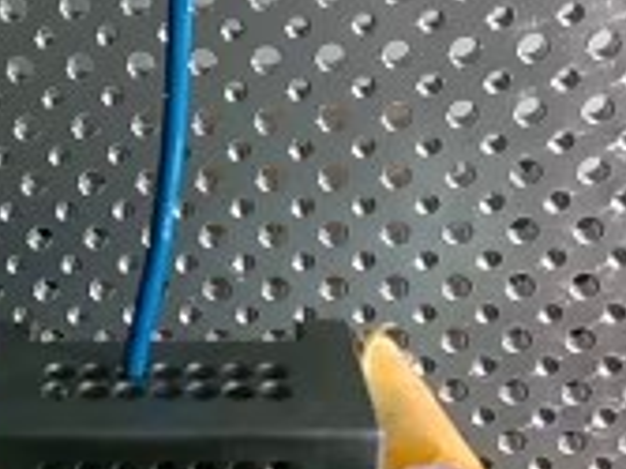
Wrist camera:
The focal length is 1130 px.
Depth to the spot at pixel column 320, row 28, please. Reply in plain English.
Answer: Relative to the camera, the spot at pixel column 320, row 28 sits at a depth of 35.2 cm.
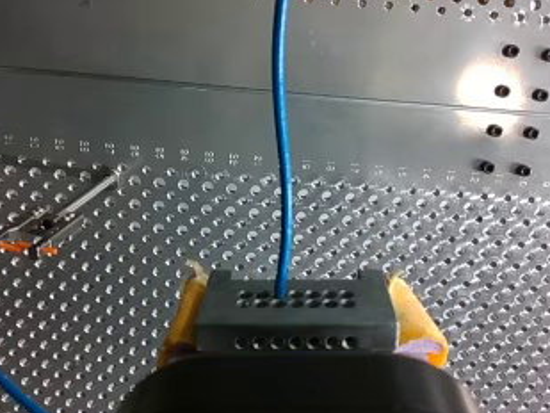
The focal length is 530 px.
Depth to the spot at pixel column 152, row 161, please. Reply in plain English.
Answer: Relative to the camera, the spot at pixel column 152, row 161 sits at a depth of 44.1 cm.
